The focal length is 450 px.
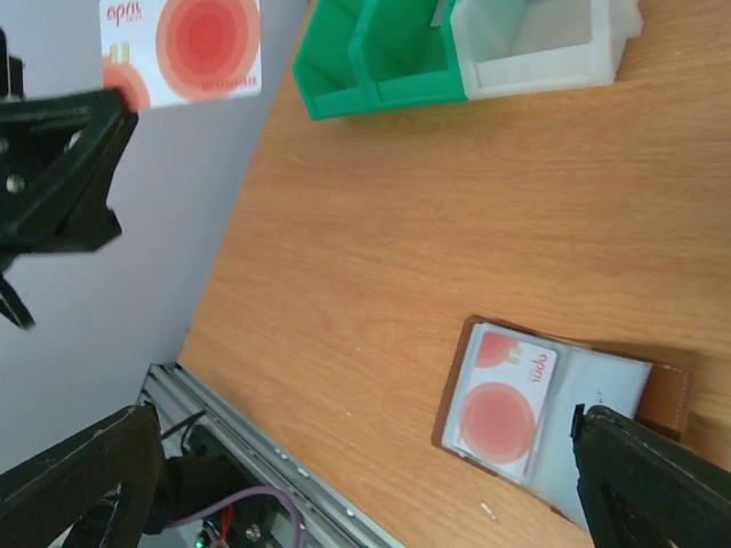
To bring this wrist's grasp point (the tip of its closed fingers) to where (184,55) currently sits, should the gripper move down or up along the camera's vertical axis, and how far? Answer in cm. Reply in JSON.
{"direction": "up", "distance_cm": 12.6}

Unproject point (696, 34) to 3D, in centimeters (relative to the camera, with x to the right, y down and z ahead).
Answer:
(22.6, -16.0, 30.1)

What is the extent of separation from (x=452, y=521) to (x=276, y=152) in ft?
1.749

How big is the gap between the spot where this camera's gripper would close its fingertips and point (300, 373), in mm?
401

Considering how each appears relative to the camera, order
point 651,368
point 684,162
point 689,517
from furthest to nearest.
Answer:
1. point 684,162
2. point 651,368
3. point 689,517

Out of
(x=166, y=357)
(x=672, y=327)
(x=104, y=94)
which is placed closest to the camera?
(x=104, y=94)

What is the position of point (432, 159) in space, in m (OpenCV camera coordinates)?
(0.068, -0.109, 0.439)

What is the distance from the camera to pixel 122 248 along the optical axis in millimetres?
683

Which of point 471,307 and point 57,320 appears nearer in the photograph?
point 471,307

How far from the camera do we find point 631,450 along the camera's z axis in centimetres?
7.3

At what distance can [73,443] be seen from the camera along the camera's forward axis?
0.239ft

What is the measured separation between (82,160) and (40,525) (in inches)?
7.33

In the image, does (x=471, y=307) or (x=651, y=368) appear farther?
(x=471, y=307)

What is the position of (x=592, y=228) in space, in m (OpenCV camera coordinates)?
(0.160, -0.029, 0.312)

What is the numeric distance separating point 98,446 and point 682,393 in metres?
0.266

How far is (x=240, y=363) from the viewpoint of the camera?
569 millimetres

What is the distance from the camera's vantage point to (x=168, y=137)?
699mm

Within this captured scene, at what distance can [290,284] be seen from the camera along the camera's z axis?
1.780ft

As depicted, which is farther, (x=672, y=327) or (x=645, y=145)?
(x=645, y=145)

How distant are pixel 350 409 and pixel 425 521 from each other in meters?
0.119

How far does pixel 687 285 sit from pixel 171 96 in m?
0.296

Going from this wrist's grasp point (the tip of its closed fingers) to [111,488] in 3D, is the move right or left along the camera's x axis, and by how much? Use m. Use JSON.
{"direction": "left", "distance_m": 0.045}

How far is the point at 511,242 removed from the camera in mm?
352

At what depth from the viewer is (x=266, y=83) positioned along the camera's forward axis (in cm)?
78.8

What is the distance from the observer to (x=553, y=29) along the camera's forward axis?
0.379 m

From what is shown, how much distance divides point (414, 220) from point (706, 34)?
250mm

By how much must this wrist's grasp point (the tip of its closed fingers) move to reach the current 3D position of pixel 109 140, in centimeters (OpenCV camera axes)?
(-11.8, -9.4, 11.2)
